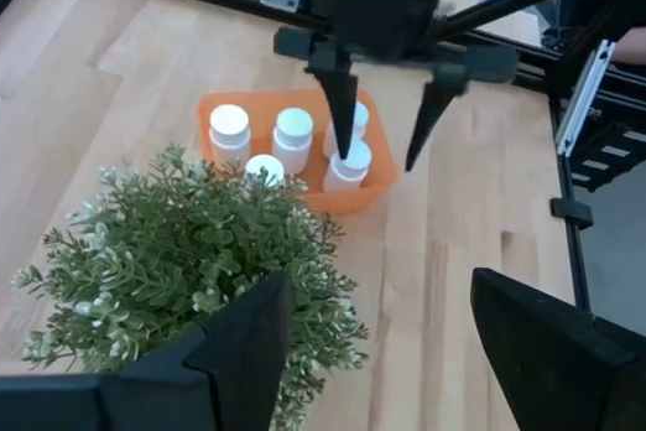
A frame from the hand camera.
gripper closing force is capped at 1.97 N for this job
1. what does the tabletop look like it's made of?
it looks like it's made of light wood.
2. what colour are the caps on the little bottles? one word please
white
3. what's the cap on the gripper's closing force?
the closing force is capped at 1.97 N.
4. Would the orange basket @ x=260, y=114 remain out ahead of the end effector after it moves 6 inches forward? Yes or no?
Yes
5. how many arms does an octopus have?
an octopus has eight arms.
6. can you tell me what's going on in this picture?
a robot gripper is over a table with a leafy green plant and a container of small bottles, and another black gripper is reaching in from the top.
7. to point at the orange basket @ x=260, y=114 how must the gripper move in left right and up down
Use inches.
Correction is 4.0 inches to the left and 0.2 inches up.
